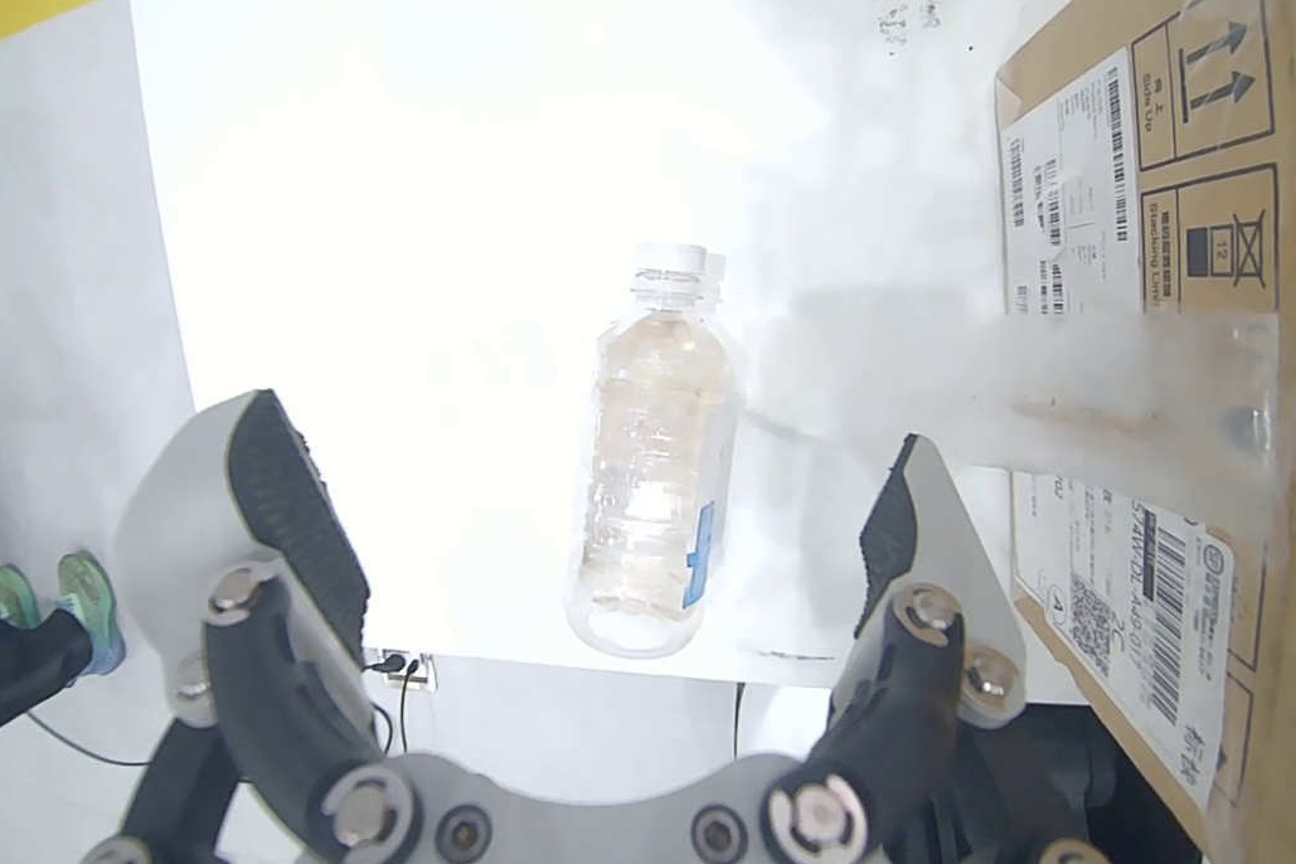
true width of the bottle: 66 millimetres
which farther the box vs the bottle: The bottle
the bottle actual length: 181 millimetres
